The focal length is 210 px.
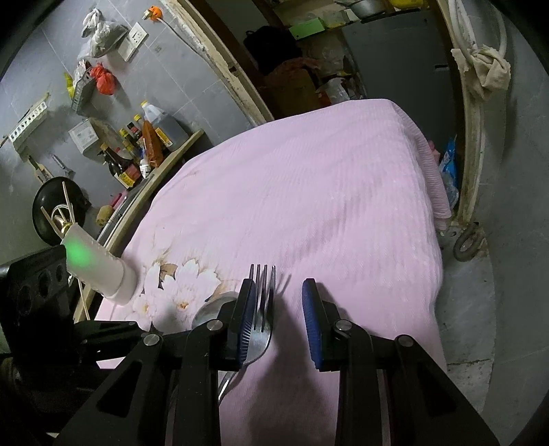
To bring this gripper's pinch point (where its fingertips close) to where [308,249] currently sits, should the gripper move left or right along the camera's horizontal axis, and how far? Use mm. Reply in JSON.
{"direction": "right", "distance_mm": 21}

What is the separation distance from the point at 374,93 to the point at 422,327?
96.2 cm

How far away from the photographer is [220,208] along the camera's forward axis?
23.3 cm

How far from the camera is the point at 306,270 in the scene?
134mm

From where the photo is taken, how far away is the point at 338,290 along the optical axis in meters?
0.115

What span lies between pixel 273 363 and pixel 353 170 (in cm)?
15.9

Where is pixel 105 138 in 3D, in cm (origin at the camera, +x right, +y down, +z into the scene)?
(-89.0, -48.9, 74.7)

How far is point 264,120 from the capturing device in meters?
0.646

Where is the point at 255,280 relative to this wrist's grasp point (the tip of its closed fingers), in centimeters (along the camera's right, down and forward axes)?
(-1.5, -0.2, 1.7)

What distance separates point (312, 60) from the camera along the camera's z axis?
1.184 metres

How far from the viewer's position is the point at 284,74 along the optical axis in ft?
3.798

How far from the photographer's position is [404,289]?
0.312ft

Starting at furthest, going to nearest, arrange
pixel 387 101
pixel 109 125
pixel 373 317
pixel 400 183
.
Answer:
1. pixel 109 125
2. pixel 387 101
3. pixel 400 183
4. pixel 373 317

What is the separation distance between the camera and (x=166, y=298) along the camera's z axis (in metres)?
0.185

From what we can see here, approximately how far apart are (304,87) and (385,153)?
1387 mm

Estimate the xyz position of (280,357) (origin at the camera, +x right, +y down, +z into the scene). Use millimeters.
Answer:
(2, 71, 105)

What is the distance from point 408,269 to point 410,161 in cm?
9.9

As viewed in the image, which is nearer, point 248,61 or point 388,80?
point 248,61

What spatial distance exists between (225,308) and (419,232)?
119 millimetres

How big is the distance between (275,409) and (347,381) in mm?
64

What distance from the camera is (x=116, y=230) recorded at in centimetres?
50.2

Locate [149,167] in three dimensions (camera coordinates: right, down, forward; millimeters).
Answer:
(-530, -270, 743)

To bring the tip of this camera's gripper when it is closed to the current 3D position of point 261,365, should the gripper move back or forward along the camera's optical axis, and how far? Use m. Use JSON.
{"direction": "back", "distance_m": 0.024}

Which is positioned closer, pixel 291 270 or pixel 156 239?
pixel 291 270

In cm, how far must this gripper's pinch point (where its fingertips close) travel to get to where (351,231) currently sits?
6.2

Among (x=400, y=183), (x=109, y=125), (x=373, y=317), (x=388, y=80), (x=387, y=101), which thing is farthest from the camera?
(x=109, y=125)

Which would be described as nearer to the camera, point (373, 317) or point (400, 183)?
point (373, 317)
